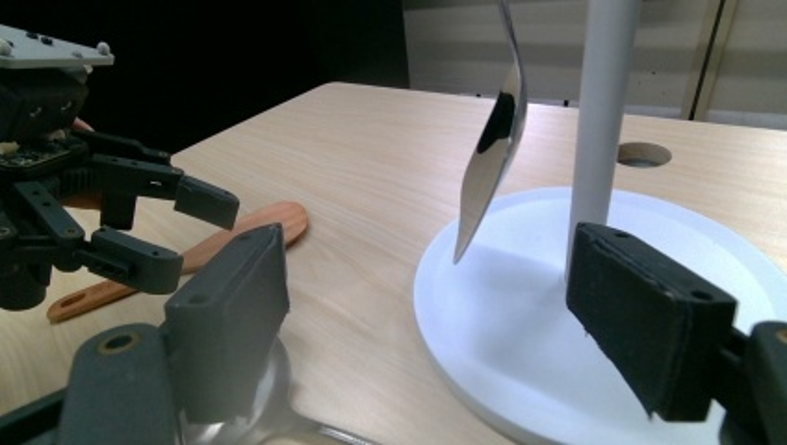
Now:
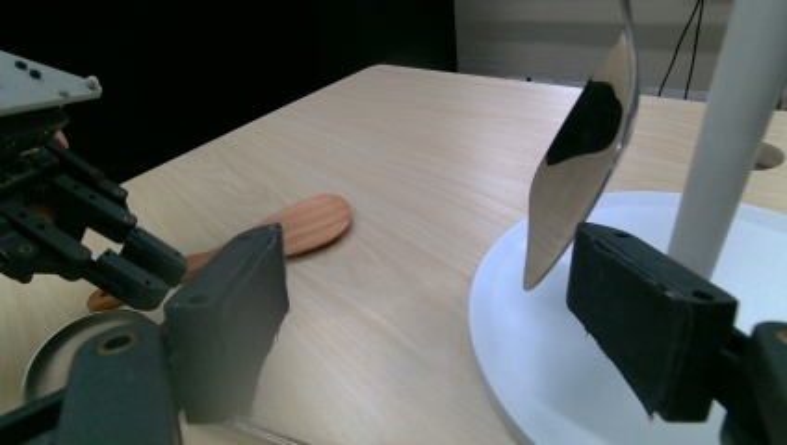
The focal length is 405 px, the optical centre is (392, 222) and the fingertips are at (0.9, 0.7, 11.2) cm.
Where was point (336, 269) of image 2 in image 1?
[296, 267]
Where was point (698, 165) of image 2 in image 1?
[579, 157]
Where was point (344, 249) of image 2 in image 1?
[302, 249]
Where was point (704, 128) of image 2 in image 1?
[579, 126]
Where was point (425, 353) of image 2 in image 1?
[376, 331]
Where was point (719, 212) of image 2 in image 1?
[598, 193]
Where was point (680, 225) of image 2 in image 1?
[573, 207]
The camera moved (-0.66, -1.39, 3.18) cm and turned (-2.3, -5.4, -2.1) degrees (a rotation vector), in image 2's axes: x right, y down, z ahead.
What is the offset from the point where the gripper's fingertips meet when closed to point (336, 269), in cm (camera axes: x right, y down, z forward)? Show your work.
Same point in image 1: (296, 267)
Lens distortion: small
Corrected for the turn = (296, 267) rotated by (2.3, 5.4, 2.1) degrees = (335, 247)
Parallax in y = 247 − 269 = -22 px
Pixels from centre = 247 − 222 = 25 px
Depth = (focal length × move down − pixels from centre × move ahead) ÷ parallax = (405 × (-1.39) − 25 × 3.18) ÷ (-22) = (-562.95 − 79.5) ÷ (-22) = -642.45 ÷ (-22) = 29.2 cm
Right of the camera = (x − centre x) × depth ÷ focal length = (336 − 392) × 29.2 ÷ 405 = -4.0 cm
Down from the camera = (y − centre y) × depth ÷ focal length = (269 − 222) × 29.2 ÷ 405 = 3.4 cm
Offset = (right, down, depth) − fingertips = (-4.0, 3.4, 29.2) − (0.9, 0.7, 11.2) = (-4.9, 2.7, 18.0) cm
If I closed now, would that point be between the fingertips? no
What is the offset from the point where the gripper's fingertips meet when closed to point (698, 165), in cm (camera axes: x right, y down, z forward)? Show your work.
Same point in image 1: (579, 157)
Lens distortion: small
Corrected for the turn = (579, 157) rotated by (2.3, 5.4, 2.1) degrees = (632, 144)
Parallax in x = 632 − 698 = -66 px
Pixels from centre = 632 − 392 = 240 px
Depth = (focal length × move right − pixels from centre × move ahead) ÷ parallax = (405 × (-0.66) − 240 × 3.18) ÷ (-66) = (-267.3 − 763.2) ÷ (-66) = -1030.5 ÷ (-66) = 15.6 cm
Right of the camera = (x − centre x) × depth ÷ focal length = (698 − 392) × 15.6 ÷ 405 = 11.8 cm
Down from the camera = (y − centre y) × depth ÷ focal length = (165 − 222) × 15.6 ÷ 405 = -2.2 cm
Offset = (right, down, depth) − fingertips = (11.8, -2.2, 15.6) − (0.9, 0.7, 11.2) = (10.9, -2.9, 4.4) cm
If I closed now, would that point be between the fingertips? no
